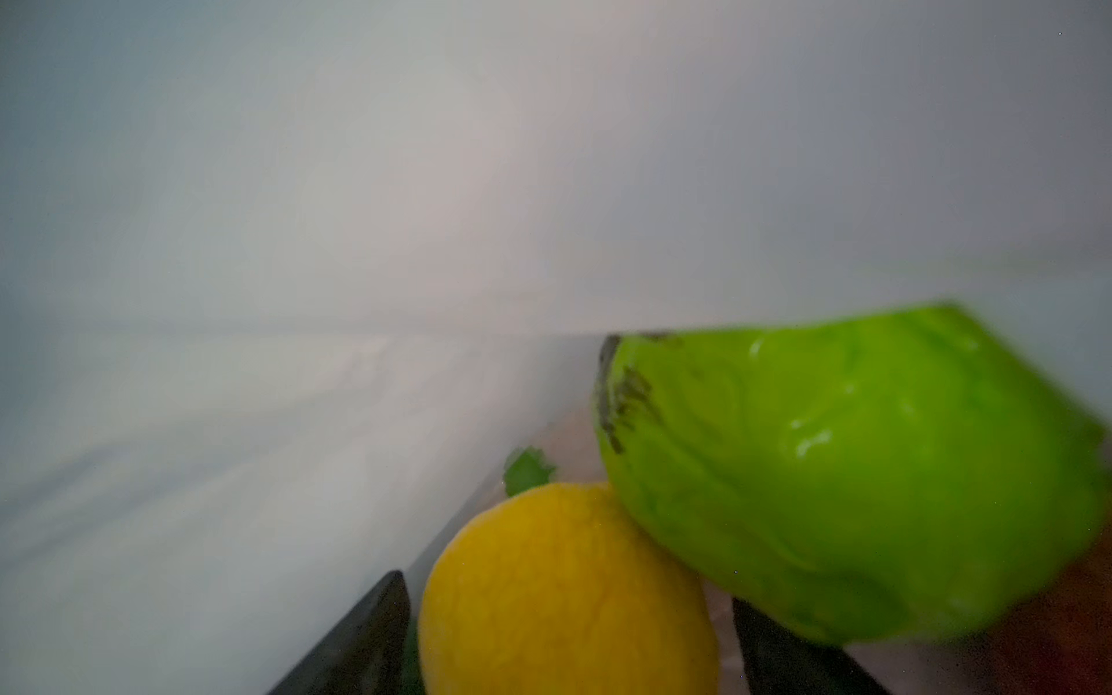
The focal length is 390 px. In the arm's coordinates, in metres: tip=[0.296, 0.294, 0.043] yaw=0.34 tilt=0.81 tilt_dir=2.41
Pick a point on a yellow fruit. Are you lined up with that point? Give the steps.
Yellow fruit: at (565, 595)
Going straight down, the gripper lands at: (561, 586)
Error right in the picture ~ 0.014 m
Error up in the picture ~ 0.007 m (measured in the arm's xy plane; from this camera angle, the point appears below the landing spot)
Picture right, in the arm's axes = (cos(yaw), sin(yaw)) = (cos(0.34), sin(0.34)) = (0.943, 0.333)
Picture up, in the arm's axes = (-sin(yaw), cos(yaw)) = (-0.333, 0.943)
Move = error right * picture right + error up * picture up = 0.014 * (0.943, 0.333) + 0.007 * (-0.333, 0.943) = (0.011, 0.011) m
Goal = tip + move = (0.296, 0.294) + (0.011, 0.011) = (0.307, 0.305) m
Length of the move = sqrt(0.011**2 + 0.011**2) = 0.016 m
Lined up (within 0.02 m)? 0.016 < 0.02, so yes
